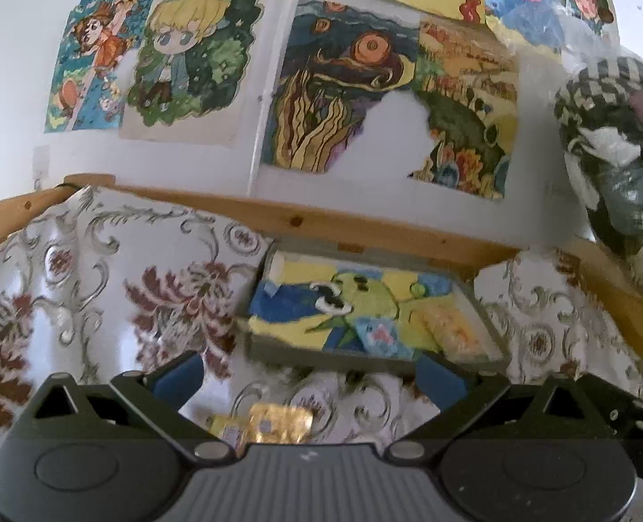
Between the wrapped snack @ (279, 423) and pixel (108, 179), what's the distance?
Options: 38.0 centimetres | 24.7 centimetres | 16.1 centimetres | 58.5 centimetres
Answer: 58.5 centimetres
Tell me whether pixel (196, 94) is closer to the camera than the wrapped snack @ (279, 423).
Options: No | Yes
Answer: No
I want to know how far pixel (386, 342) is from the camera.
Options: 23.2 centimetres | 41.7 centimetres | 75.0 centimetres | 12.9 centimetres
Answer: 41.7 centimetres
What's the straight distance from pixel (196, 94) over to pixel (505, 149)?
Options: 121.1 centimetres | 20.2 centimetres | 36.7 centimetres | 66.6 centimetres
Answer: 66.6 centimetres
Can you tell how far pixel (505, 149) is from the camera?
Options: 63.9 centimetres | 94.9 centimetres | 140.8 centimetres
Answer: 63.9 centimetres
